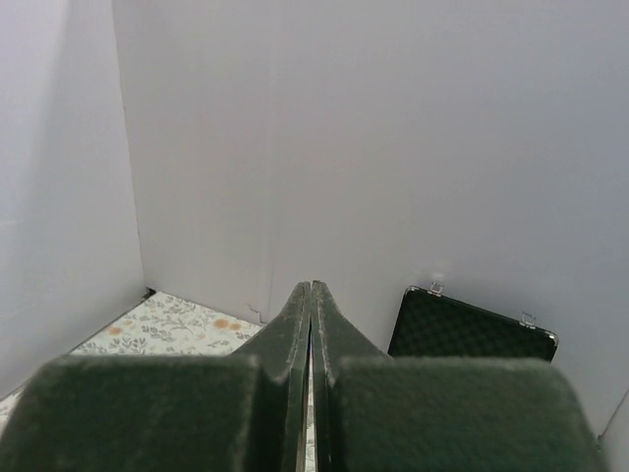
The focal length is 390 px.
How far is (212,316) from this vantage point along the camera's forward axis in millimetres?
1046

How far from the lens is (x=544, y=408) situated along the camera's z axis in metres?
0.031

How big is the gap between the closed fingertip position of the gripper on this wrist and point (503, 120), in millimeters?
667

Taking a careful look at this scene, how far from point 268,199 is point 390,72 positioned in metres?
0.375

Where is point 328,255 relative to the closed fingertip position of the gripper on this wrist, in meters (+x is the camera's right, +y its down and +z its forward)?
(0.033, 0.015, 0.744)

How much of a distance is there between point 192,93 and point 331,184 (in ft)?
1.229

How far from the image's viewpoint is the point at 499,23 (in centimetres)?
63.0

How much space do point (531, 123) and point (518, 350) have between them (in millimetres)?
437

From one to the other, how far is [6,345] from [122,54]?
26.67 inches

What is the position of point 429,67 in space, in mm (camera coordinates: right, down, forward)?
(206, -309, 686)

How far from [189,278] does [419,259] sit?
0.626 meters

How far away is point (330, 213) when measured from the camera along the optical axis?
85.5 cm

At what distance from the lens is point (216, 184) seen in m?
0.926

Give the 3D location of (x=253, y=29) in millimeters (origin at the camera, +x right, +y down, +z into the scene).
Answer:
(-123, -421, 763)

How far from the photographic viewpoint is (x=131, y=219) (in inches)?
40.45

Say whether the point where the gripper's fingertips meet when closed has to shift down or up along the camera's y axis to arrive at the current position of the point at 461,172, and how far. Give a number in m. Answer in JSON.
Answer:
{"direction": "up", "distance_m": 0.148}

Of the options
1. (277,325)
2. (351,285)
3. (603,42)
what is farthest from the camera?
(351,285)

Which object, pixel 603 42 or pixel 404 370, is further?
pixel 603 42

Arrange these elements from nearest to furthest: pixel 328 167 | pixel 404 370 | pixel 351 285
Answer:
pixel 404 370 → pixel 328 167 → pixel 351 285

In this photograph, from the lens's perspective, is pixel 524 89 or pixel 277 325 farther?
pixel 524 89

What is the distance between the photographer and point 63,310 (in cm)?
89.4

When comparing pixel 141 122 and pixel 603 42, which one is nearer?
pixel 603 42

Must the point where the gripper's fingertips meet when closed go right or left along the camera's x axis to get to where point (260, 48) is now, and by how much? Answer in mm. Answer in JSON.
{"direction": "left", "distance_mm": 107}

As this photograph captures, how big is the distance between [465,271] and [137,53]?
34.21 inches

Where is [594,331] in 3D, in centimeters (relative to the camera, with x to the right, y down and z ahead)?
(55.1, 18.0, 75.3)

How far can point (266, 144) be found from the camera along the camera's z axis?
2.772 ft

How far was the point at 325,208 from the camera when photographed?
33.64 inches
